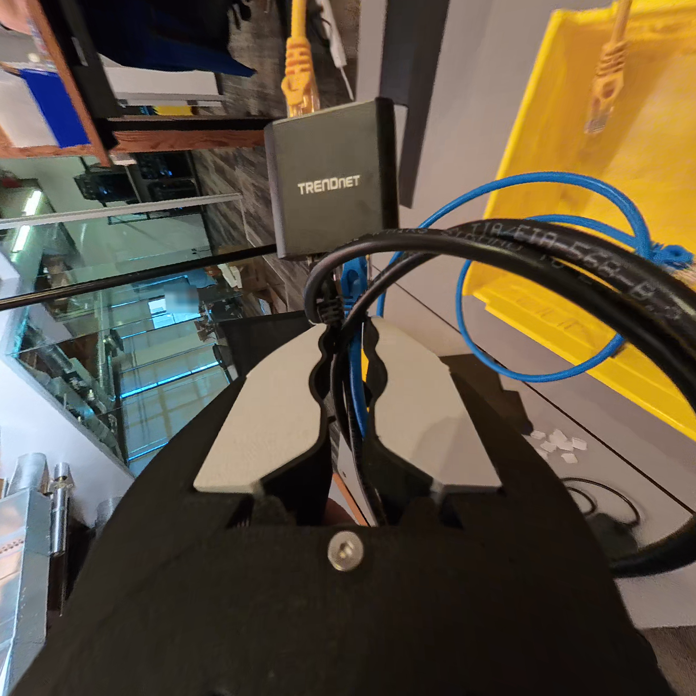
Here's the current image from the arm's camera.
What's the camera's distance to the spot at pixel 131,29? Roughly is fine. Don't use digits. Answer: Forty-nine inches.
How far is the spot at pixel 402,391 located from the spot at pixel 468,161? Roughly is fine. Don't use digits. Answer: Sixteen inches.
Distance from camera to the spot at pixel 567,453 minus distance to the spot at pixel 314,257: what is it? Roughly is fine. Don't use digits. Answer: Eleven inches.
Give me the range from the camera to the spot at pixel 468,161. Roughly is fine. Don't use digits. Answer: Fifteen inches.
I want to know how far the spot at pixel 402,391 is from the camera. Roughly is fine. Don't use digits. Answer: Three inches.
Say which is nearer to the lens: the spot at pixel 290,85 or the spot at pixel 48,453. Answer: The spot at pixel 290,85.
